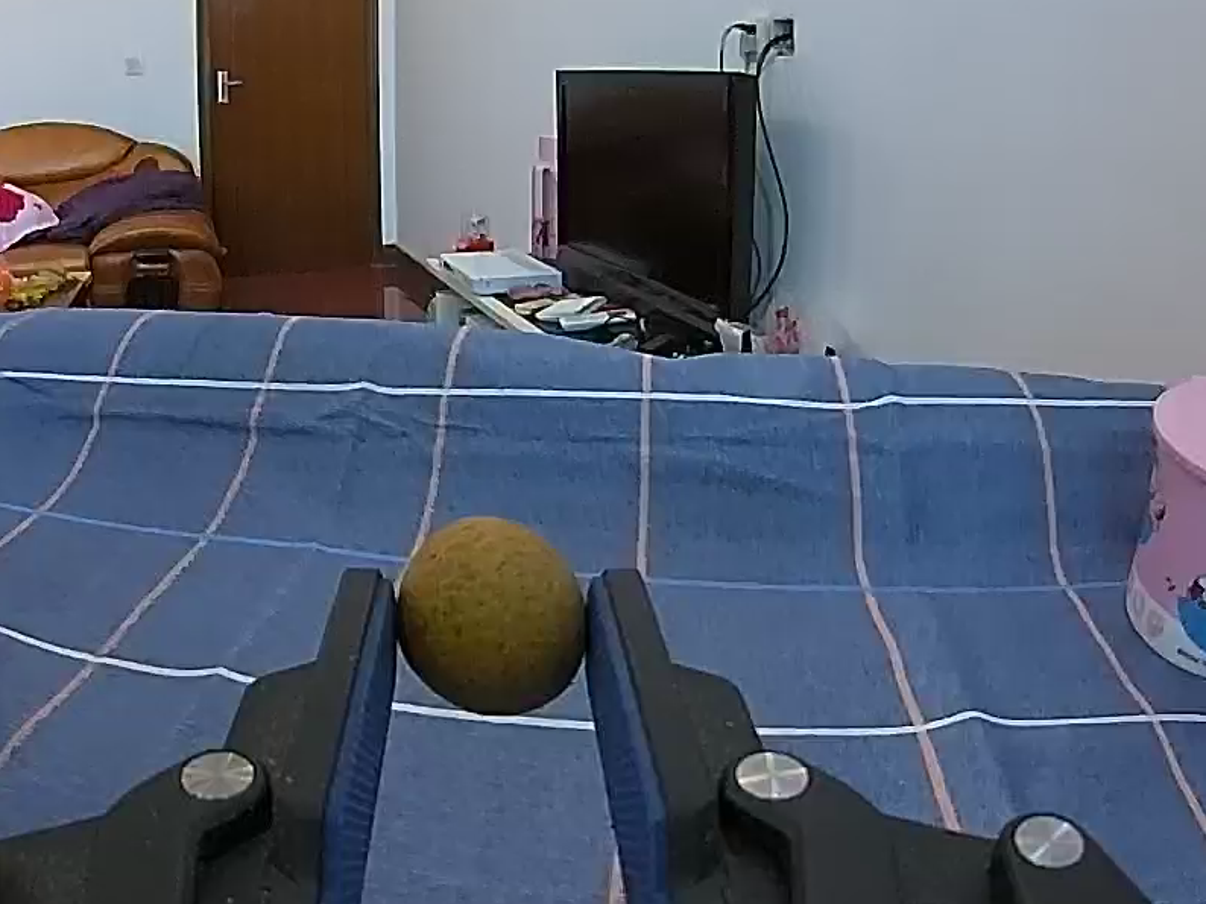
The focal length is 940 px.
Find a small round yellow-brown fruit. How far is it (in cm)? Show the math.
Location: (491, 600)
Endpoints: (491, 517), (491, 713)
Apparent size = 713 - 517 = 196 px
Actual size ≈ 2.6 cm
Depth = focal length · actual size / apparent size = 940 · 2.6 / 196 = 12.5 cm
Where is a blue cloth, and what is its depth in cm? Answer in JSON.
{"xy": [896, 553], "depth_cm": 34.6}
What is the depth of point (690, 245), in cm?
174.0
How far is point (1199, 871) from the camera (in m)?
0.166
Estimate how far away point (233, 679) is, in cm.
28.1
